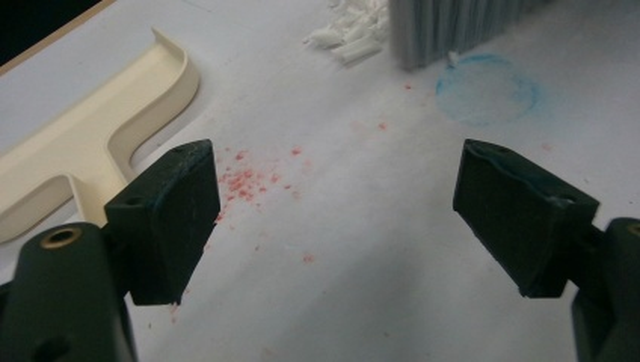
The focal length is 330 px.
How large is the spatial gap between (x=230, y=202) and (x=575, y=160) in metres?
0.15

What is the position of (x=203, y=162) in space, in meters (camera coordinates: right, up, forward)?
(-0.033, 0.005, 0.092)

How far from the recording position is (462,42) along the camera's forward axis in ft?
0.58

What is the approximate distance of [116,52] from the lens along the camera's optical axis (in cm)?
28.9

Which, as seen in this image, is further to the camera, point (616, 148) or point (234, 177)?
point (234, 177)

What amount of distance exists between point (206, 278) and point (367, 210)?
77 millimetres

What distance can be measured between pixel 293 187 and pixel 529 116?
0.367ft

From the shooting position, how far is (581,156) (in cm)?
13.1

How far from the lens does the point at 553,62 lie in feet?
0.52

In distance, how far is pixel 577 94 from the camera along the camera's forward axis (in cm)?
14.6

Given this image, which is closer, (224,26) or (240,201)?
(240,201)

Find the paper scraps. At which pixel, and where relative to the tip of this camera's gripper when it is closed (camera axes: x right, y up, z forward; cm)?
[347, 33], offset (1.2, 8.6, 9.4)

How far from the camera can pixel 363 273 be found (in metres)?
0.13

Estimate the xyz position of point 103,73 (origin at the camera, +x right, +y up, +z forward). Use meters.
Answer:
(-0.183, 0.092, 0.275)

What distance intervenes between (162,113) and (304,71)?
0.09 metres

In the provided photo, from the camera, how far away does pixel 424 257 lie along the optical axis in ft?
0.41

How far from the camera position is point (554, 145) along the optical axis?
0.14 m

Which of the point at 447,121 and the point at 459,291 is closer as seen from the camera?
the point at 459,291
